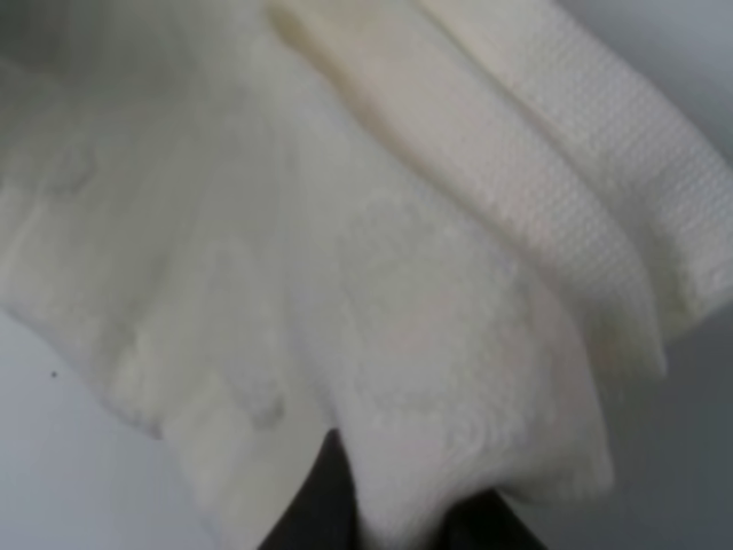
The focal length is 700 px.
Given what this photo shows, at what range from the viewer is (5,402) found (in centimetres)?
20.9

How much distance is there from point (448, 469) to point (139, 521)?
15.0 cm

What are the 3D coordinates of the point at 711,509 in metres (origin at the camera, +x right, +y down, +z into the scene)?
(0.079, 0.053, 0.163)

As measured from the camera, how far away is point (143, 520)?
8.09 inches

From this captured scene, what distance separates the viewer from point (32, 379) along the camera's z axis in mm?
204

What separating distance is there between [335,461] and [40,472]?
14.8cm

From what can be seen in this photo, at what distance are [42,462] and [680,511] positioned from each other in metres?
0.177

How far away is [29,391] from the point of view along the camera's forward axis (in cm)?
20.6

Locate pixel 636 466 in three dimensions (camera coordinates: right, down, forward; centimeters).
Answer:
(6.2, 4.4, 16.4)

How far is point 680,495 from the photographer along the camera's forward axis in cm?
16.4

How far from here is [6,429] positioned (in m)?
0.212

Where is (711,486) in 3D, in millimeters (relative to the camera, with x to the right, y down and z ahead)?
(78, 48, 161)

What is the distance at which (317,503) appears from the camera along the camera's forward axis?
0.092m

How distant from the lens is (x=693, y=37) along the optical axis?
0.143 metres

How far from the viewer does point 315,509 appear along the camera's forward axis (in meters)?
0.091
